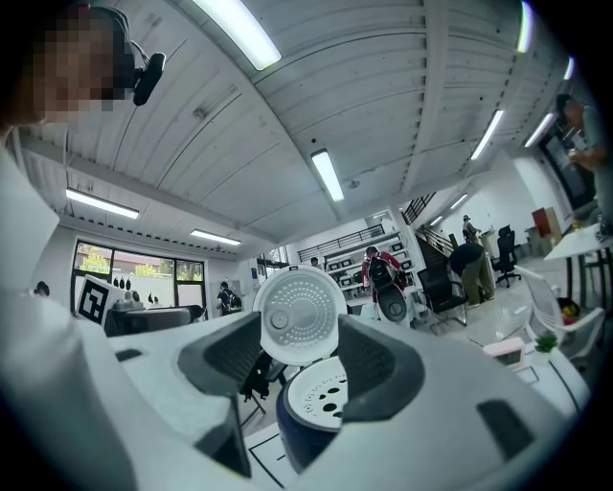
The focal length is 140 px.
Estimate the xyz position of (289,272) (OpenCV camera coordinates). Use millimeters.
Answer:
(-26, 76, 386)

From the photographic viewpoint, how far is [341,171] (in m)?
2.20

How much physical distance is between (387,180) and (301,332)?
3329mm

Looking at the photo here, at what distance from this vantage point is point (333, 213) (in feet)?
10.54

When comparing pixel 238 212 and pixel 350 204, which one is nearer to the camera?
pixel 238 212

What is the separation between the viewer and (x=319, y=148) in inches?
67.59

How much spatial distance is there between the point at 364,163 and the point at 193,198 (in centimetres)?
286.1

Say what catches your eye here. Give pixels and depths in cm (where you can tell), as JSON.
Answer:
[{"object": "pot", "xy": [315, 413]}, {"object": "lid", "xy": [301, 315], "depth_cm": 36.7}]

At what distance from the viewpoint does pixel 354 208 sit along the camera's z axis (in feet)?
11.61

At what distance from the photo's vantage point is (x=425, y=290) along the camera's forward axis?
5.704ft

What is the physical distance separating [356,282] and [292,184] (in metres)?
2.36

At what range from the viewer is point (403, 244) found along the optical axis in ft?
8.93

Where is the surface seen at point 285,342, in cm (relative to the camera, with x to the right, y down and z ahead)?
(-3.3, 24.9, 32.6)

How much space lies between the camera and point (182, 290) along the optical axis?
10.687 ft

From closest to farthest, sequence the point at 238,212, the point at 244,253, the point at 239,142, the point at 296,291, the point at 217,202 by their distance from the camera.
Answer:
the point at 296,291
the point at 239,142
the point at 217,202
the point at 238,212
the point at 244,253

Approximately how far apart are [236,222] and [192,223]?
92.4cm

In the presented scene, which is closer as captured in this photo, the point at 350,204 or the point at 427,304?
the point at 427,304

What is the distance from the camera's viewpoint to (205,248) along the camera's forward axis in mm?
3983
